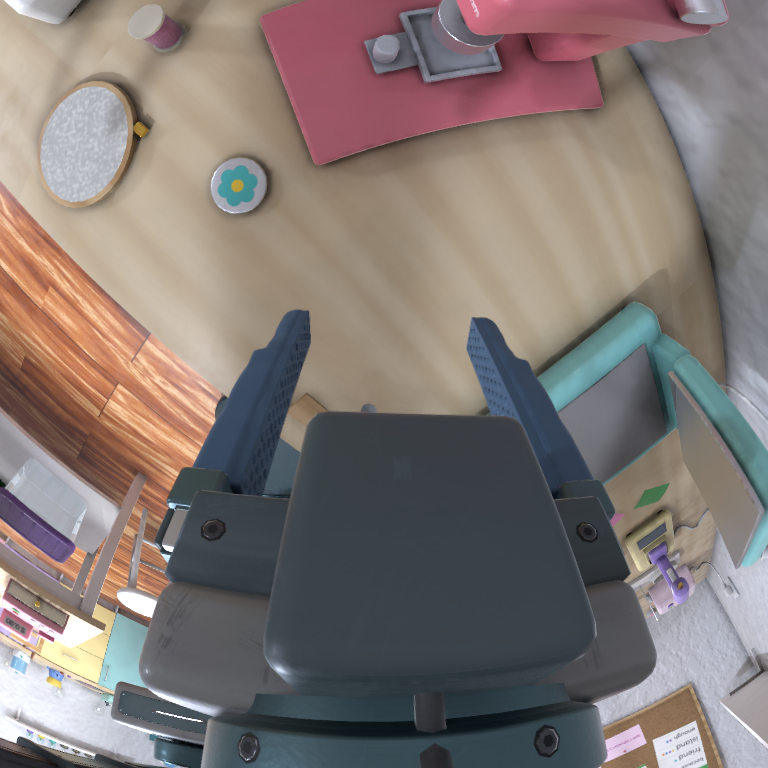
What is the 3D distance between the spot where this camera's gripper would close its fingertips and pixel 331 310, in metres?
0.143

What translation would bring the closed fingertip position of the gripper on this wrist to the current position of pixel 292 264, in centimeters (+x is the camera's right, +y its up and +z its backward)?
(-7.4, 6.8, -10.7)

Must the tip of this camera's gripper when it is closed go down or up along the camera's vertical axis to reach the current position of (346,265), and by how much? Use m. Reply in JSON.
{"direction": "up", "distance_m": 0.068}

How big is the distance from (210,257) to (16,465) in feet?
5.842

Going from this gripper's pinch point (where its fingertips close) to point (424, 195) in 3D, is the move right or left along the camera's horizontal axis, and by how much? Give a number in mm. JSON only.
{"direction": "right", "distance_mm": 28}

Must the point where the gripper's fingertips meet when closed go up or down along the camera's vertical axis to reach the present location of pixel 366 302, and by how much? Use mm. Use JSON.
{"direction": "up", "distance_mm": 41}

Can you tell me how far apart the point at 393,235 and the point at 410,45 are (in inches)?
5.83

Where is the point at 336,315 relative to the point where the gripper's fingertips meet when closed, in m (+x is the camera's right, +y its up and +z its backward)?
(-0.042, 0.032, -0.134)

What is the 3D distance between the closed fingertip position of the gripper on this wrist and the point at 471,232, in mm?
158

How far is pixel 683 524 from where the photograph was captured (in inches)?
24.76

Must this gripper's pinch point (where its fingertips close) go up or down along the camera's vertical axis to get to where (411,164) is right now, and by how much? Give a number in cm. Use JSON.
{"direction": "up", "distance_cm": 13.8}

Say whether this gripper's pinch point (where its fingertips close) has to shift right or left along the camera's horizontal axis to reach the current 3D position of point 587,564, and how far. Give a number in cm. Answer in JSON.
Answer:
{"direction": "right", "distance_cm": 3.2}

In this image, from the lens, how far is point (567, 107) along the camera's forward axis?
206 millimetres

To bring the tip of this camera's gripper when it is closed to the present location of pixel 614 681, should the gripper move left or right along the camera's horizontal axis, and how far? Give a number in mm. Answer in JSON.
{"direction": "right", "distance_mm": 31}

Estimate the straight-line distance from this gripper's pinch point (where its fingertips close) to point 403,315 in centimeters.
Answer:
14.4

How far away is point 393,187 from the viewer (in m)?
0.250

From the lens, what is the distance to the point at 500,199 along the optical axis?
0.260 metres

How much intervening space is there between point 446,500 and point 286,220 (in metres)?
0.268

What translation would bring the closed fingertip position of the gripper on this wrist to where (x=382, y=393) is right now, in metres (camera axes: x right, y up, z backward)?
(-0.004, -0.034, -0.179)

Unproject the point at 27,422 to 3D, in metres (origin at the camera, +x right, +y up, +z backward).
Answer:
(-1.722, -0.186, -1.200)
